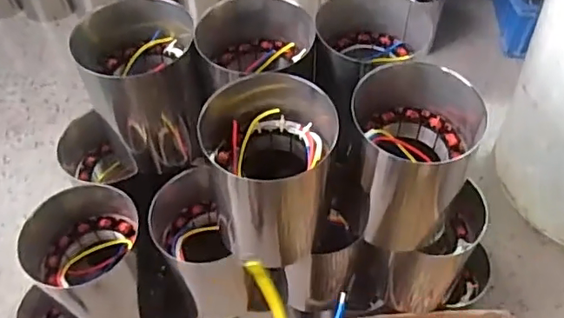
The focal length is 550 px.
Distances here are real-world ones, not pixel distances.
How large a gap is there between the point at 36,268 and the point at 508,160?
2.376 ft

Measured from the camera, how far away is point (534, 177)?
0.867m

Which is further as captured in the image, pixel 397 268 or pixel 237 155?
pixel 397 268

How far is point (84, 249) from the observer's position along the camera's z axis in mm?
695

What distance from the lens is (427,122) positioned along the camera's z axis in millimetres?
566

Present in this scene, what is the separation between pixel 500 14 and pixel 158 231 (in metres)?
0.945

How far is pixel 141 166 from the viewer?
26.56 inches

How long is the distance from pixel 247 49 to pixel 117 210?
253mm

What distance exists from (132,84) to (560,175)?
2.065ft

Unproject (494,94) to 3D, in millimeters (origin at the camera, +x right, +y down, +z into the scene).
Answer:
(458, -140, 1161)

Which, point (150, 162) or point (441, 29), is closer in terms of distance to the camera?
point (150, 162)

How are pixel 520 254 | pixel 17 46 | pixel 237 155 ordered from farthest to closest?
pixel 17 46, pixel 520 254, pixel 237 155

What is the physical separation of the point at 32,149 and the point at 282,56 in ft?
2.163

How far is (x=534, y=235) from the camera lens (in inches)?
37.11

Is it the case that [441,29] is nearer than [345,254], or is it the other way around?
[345,254]

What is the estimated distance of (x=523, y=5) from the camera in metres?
1.076

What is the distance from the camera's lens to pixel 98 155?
2.453ft

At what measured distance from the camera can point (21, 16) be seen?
130.0cm

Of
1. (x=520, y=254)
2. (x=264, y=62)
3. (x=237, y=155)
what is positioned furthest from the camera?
(x=520, y=254)

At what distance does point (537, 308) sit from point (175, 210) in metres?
0.587

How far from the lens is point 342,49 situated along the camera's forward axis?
0.637 m

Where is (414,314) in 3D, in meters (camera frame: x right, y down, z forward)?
(0.174, 0.202, 0.729)

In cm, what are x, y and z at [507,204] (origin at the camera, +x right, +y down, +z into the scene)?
(40.3, 8.1, 97.4)
